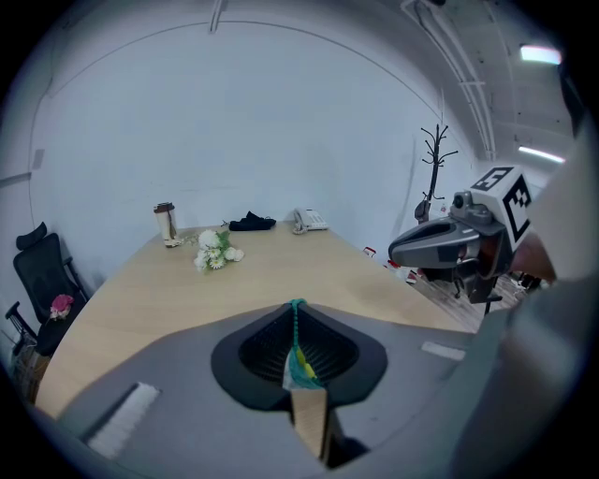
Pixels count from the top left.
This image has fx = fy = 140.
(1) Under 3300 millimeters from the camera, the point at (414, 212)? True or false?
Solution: true
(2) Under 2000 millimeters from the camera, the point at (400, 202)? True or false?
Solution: true
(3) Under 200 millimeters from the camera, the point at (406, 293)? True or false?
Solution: false
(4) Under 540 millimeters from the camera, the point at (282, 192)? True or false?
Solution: false
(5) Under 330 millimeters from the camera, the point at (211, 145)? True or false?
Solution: false
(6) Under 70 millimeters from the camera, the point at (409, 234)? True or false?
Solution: false
